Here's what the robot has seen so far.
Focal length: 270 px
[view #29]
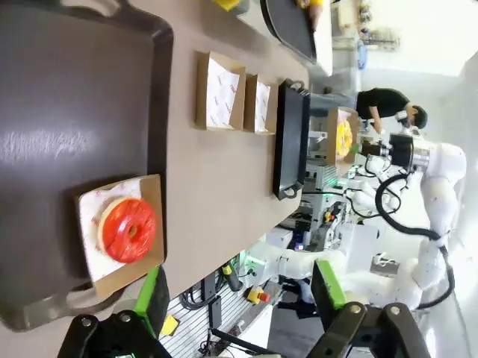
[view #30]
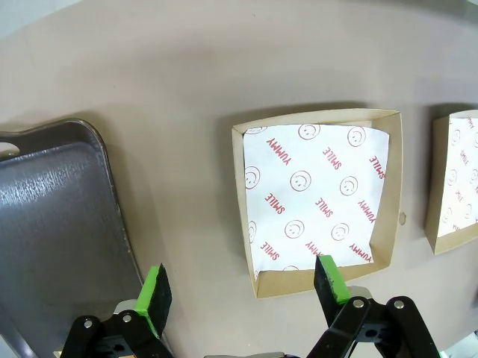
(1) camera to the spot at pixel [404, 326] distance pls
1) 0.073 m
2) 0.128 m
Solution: 1
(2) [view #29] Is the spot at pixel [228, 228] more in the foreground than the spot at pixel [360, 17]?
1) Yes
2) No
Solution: 1
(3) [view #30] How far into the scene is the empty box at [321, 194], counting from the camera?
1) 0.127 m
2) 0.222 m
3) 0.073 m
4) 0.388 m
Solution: 2
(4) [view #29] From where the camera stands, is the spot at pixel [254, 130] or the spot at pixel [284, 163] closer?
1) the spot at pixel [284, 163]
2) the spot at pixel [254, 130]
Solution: 2
